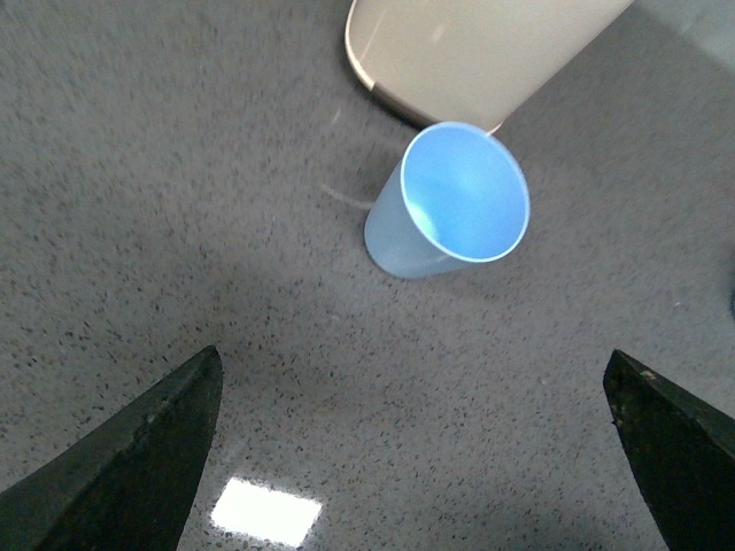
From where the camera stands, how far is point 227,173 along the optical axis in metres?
0.279

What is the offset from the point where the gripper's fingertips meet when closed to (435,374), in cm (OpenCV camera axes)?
(3.5, 4.2, 19.6)

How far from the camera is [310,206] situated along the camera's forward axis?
0.294m

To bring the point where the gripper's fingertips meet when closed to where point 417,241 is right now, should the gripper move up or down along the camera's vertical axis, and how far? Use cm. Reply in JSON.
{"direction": "up", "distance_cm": 3.9}

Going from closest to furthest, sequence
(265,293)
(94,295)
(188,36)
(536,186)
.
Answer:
1. (94,295)
2. (265,293)
3. (188,36)
4. (536,186)

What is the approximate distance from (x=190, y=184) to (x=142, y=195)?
2.7cm

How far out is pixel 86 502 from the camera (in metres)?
0.060

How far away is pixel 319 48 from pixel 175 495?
32.0 centimetres

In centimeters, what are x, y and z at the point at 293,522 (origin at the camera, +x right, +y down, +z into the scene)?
(-3.9, 12.9, 24.4)

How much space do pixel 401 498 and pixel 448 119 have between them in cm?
24.6

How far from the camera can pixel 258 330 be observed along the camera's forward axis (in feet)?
0.863

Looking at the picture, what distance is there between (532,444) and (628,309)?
150 millimetres

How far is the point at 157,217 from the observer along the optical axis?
0.842ft

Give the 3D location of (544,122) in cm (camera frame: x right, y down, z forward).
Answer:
(15.4, -13.9, 39.5)

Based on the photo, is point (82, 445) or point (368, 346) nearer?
point (82, 445)

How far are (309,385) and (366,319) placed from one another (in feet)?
0.179

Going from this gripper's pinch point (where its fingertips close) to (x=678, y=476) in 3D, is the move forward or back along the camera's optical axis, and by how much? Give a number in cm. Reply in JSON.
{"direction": "back", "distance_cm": 2.2}

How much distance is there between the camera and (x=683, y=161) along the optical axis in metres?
0.458

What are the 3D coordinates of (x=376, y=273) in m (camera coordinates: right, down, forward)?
(0.006, -0.006, 0.300)

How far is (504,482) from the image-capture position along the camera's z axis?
0.295m

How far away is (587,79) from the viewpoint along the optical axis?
43.3 centimetres

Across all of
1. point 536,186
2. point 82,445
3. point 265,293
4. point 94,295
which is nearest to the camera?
point 82,445

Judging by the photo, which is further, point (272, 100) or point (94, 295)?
point (272, 100)

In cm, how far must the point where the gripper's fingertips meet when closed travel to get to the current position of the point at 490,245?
17.5

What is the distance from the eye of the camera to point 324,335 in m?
0.277

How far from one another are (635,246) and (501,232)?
0.208 meters

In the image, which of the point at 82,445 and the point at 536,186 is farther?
the point at 536,186
